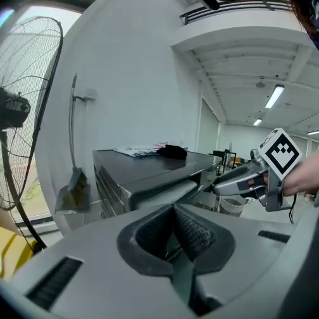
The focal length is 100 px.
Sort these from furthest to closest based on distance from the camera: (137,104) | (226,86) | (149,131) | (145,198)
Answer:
(226,86) > (149,131) > (137,104) > (145,198)

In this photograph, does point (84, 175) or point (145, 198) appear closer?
point (145, 198)

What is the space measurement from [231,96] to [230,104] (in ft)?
2.134

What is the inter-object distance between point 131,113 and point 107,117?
250mm

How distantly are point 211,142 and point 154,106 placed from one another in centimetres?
374.6

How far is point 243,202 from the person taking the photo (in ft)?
3.720

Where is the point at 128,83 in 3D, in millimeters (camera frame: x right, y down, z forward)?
(-320, -732, 783)

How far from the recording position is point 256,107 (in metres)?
2.377

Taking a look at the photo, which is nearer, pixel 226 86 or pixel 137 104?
pixel 137 104

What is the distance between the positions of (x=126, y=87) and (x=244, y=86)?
3.151 m

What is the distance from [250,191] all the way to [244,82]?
3.239m

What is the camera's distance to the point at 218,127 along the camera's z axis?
15.587 feet

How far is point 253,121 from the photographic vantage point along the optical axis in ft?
11.305

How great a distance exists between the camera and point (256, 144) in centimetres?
383.8

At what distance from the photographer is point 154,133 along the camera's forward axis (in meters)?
1.186

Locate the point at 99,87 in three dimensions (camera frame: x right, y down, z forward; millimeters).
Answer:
(-506, -580, 617)

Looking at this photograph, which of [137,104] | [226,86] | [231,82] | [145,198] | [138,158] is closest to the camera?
[145,198]

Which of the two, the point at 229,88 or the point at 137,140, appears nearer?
the point at 137,140

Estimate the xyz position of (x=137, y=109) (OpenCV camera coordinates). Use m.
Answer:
(-0.237, -0.522, 0.933)

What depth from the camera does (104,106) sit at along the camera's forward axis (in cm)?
70.1

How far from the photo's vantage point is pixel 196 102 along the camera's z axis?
1.920 meters

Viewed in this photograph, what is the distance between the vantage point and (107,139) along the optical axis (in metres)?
0.790

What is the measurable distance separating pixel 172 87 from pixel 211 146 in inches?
143.55
